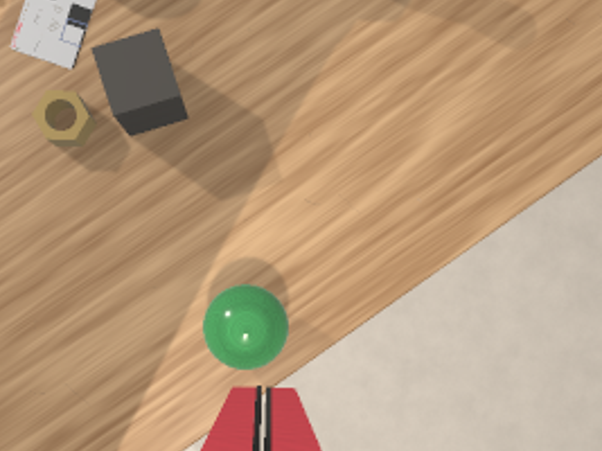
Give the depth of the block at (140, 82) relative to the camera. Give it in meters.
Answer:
0.359m from the camera.
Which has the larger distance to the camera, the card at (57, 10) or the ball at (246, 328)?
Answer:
The card is further.
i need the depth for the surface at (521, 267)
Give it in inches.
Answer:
Looks like 46.5in.
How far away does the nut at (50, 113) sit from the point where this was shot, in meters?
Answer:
I'd estimate 0.389m.
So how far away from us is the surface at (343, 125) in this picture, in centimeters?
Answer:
I'd say 42.8cm.
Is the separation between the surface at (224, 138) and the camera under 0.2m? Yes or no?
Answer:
No.
